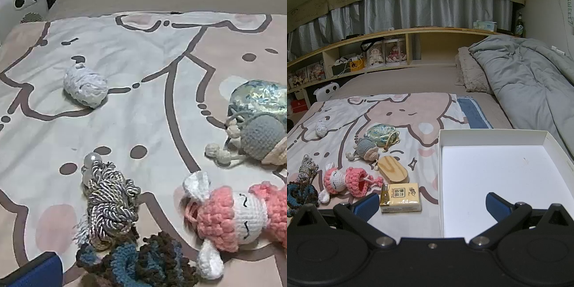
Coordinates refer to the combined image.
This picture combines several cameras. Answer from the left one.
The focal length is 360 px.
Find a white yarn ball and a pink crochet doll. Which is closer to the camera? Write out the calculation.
White yarn ball: at (86, 85), depth: about 45.1 cm
Pink crochet doll: at (245, 215), depth: about 28.9 cm
Compare the depths: 28.9 < 45.1
Closer: pink crochet doll
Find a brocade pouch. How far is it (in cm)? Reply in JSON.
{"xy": [259, 102], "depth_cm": 42.8}
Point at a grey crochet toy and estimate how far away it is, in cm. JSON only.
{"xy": [262, 138], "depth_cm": 36.8}
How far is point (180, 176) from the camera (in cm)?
37.6
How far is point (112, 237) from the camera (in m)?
0.304
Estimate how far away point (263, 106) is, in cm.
42.1
